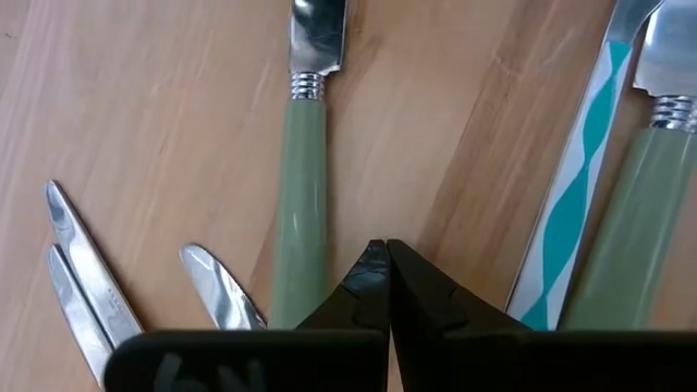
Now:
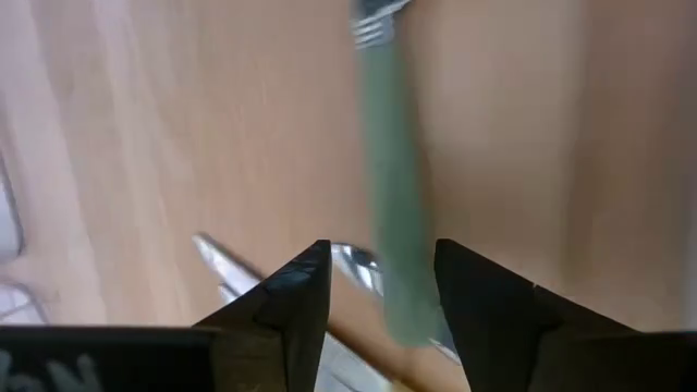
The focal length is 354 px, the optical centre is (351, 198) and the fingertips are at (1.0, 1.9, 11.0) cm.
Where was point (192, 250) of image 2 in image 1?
[36, 193]
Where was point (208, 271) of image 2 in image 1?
[46, 224]
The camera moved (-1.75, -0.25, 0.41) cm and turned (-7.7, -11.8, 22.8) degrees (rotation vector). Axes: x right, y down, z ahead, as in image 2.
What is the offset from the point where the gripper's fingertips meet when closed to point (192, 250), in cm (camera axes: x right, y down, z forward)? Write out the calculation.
In image 1: (36, 193)
Lens distortion: small
Corrected for the turn = (36, 193) rotated by (7.7, 11.8, -22.8) degrees = (159, 242)
Parallax in x = 159 - 192 = -33 px
Pixels from centre = 159 - 351 = -192 px
Depth = (focal length * move right - pixels from centre * move ahead) / parallax = (354 * (-1.75) - (-192) * 0.41) / (-33) = (-619.5 - (-78.72)) / (-33) = -540.78 / (-33) = 16.4 cm
Right of the camera = (x - centre x) * depth / focal length = (192 - 351) * 16.4 / 354 = -7.4 cm
Down from the camera = (y - centre y) * depth / focal length = (250 - 198) * 16.4 / 354 = 2.4 cm
Offset = (right, down, depth) - fingertips = (-7.4, 2.4, 16.4) - (1.0, 1.9, 11.0) = (-8.4, 0.5, 5.4) cm
Between the fingers? no
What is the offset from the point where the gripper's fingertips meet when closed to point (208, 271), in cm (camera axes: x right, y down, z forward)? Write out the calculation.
In image 1: (46, 224)
Lens distortion: small, but the parallax is too slight for a reliable depth
Depth ~ 16.3 cm
Right of the camera = (x - centre x) * depth / focal length = (208 - 351) * 16.3 / 354 = -6.6 cm
Down from the camera = (y - centre y) * depth / focal length = (271 - 198) * 16.3 / 354 = 3.4 cm
Offset = (right, down, depth) - fingertips = (-6.6, 3.4, 16.3) - (1.0, 1.9, 11.0) = (-7.6, 1.5, 5.3) cm
Between the fingers? no
